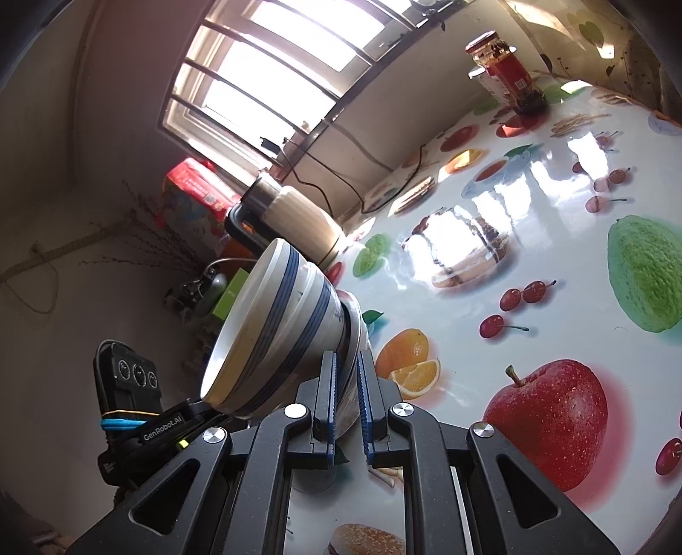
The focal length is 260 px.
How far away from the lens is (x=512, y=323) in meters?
0.156

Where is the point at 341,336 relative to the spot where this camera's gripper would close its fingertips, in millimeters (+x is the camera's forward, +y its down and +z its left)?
(10, -12, 1)

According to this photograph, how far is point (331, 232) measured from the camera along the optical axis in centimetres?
55.6

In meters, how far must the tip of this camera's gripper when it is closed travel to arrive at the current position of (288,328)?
0.034

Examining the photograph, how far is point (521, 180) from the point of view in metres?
0.215

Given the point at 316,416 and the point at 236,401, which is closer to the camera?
the point at 316,416

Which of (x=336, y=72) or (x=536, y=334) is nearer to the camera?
(x=536, y=334)

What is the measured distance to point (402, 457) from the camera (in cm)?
6.6

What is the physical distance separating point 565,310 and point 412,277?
182 millimetres

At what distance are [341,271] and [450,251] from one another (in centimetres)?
24.5

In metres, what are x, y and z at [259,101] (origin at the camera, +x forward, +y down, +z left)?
(0.565, -0.522, 0.226)

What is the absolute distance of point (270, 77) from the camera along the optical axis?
51.9 centimetres

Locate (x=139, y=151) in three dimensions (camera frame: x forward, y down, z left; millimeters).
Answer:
(694, -547, 796)

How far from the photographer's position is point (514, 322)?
0.508 feet

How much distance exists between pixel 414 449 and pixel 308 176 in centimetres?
76.1

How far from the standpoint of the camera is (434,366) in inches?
7.68

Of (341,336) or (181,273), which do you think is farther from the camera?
(181,273)

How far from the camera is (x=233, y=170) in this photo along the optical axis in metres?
0.782

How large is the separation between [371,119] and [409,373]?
59.5 cm

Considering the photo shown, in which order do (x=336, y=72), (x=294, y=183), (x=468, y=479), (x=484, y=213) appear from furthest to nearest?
(x=294, y=183)
(x=336, y=72)
(x=484, y=213)
(x=468, y=479)

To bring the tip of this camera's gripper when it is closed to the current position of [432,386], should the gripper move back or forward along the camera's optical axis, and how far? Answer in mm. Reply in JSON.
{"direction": "forward", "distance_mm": 55}

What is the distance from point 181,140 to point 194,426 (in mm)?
932

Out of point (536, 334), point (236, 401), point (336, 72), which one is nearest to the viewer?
point (236, 401)

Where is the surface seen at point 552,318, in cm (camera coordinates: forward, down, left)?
(12.9, 1.9, -13.9)

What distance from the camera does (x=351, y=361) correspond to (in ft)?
0.444

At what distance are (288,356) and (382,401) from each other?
0.162 feet

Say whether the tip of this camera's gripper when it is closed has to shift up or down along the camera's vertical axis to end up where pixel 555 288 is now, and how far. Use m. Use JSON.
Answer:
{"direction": "up", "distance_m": 0.038}
